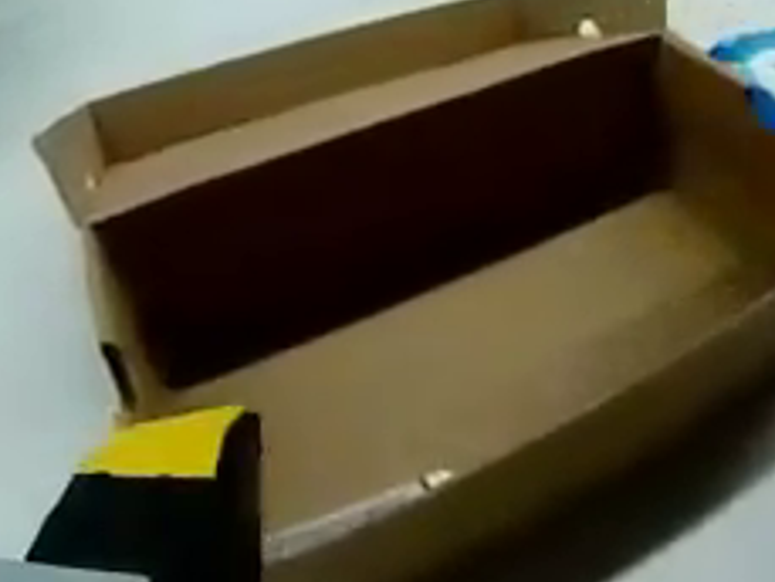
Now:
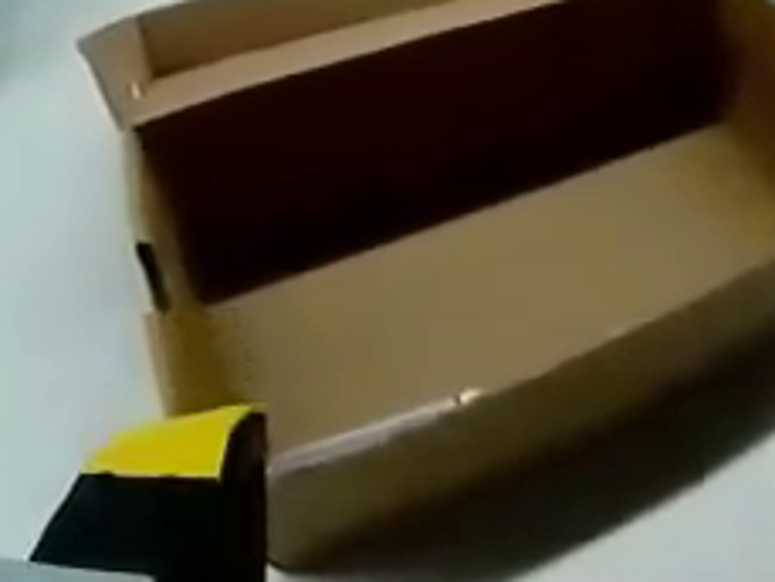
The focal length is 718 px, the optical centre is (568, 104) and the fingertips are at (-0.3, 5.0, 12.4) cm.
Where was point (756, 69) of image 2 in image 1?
[699, 135]
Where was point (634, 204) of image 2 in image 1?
[586, 275]
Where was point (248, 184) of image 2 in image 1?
[209, 273]
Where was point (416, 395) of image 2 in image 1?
[387, 479]
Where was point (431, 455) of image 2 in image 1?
[403, 538]
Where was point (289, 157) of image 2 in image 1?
[245, 247]
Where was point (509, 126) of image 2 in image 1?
[460, 205]
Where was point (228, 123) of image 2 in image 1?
[185, 216]
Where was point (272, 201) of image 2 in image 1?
[231, 291]
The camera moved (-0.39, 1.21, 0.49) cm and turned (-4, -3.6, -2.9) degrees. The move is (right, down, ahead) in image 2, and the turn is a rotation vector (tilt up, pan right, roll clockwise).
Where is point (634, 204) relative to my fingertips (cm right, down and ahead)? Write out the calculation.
In image 1: (586, 275)
Lens distortion: too large to triangulate
Depth by eye ≈ 34.1 cm
Right of the camera = (x - centre x) · depth / focal length = (634 - 568) · 34.1 / 718 = 3.1 cm
Down from the camera = (y - centre y) · depth / focal length = (204 - 104) · 34.1 / 718 = 4.7 cm
From the fingertips = (right, down, depth) - fingertips = (3.1, 4.7, 34.1) - (-0.3, 5.0, 12.4) = (3.4, -0.3, 21.7) cm
If I closed now, would that point be between the fingertips? no
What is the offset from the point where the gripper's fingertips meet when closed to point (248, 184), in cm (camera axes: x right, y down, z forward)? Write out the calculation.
In image 1: (209, 273)
Lens distortion: too large to triangulate
Depth by eye ≈ 27.5 cm
Right of the camera ≈ -13.2 cm
Down from the camera ≈ 3.3 cm
From the fingertips = (right, down, depth) - fingertips = (-13.2, 3.3, 27.5) - (-0.3, 5.0, 12.4) = (-12.9, -1.7, 15.1) cm
If I closed now, would that point be between the fingertips? no
